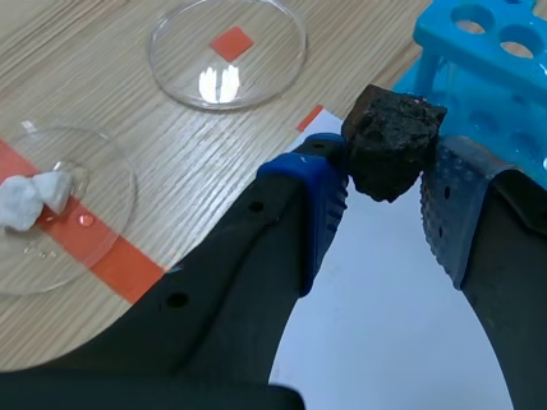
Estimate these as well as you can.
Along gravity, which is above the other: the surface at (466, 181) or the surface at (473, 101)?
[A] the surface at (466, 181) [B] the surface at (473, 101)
[A] the surface at (466, 181)

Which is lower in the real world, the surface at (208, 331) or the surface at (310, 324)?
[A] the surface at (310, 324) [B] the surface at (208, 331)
[A] the surface at (310, 324)

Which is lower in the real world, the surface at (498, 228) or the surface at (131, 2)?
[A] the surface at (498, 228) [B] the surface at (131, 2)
[B] the surface at (131, 2)

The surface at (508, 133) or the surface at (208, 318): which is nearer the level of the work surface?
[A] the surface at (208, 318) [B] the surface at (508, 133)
[B] the surface at (508, 133)

